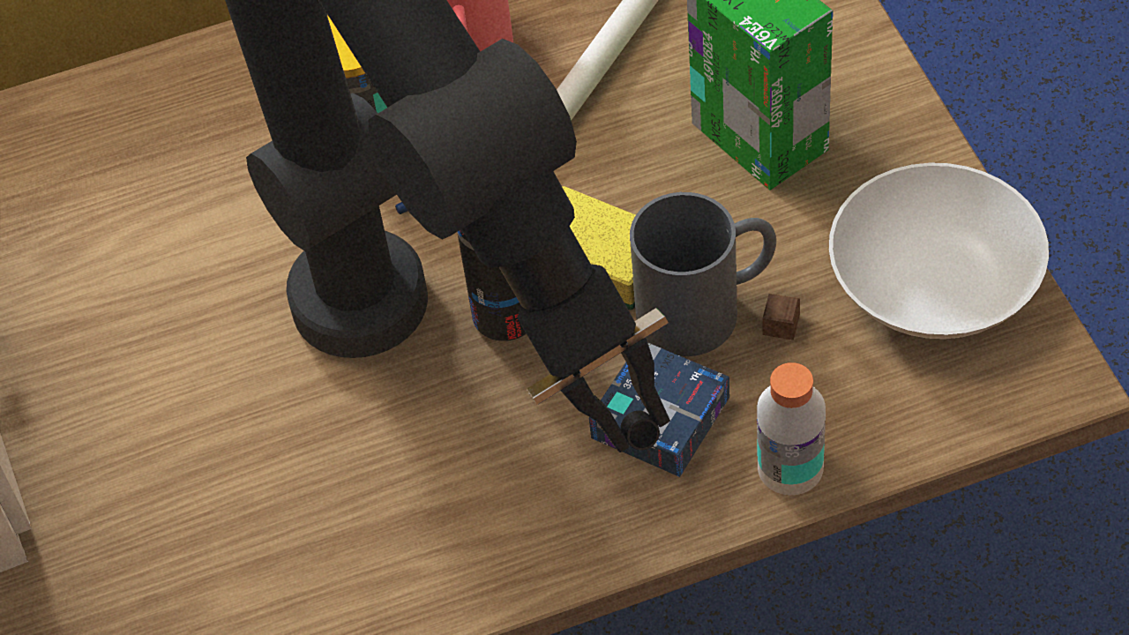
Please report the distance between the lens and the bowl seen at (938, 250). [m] 1.82
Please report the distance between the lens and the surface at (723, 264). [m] 1.71
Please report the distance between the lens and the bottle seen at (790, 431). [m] 1.64
